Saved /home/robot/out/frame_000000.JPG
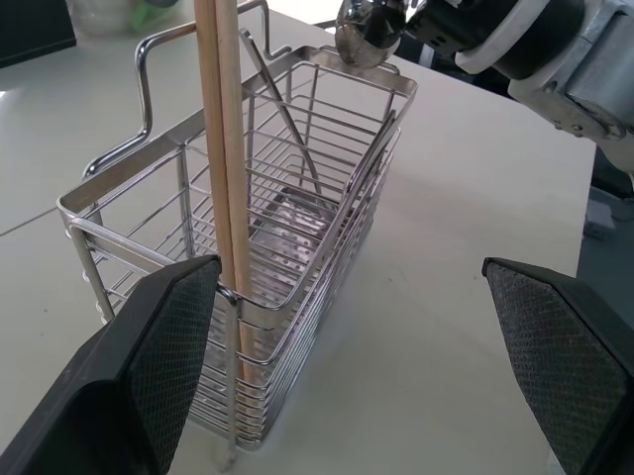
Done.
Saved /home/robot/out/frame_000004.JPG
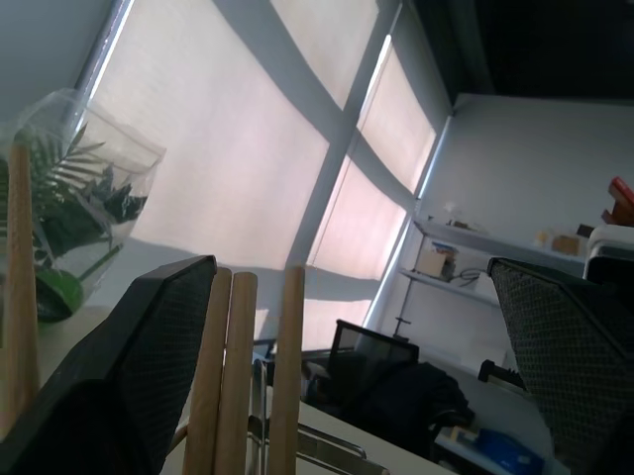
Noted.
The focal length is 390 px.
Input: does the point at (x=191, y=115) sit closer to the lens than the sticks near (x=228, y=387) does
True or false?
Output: false
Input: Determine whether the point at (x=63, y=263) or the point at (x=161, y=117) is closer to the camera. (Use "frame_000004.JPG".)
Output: point at (x=63, y=263)
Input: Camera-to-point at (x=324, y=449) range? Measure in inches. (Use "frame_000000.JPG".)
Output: 8.5
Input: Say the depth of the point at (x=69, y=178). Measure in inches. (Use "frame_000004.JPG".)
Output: 18.2
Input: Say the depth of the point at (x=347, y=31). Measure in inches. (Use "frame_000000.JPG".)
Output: 8.0
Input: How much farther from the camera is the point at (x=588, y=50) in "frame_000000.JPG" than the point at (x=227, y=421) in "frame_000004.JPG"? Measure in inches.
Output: 3.3
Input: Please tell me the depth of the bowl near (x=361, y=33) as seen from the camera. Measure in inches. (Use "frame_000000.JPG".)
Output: 7.8
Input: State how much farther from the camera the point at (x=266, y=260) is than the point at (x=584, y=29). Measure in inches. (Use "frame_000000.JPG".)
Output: 4.4
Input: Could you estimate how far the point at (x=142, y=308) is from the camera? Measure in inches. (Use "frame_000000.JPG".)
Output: 2.7
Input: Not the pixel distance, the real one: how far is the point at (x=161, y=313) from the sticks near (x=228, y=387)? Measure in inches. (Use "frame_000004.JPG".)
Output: 1.7
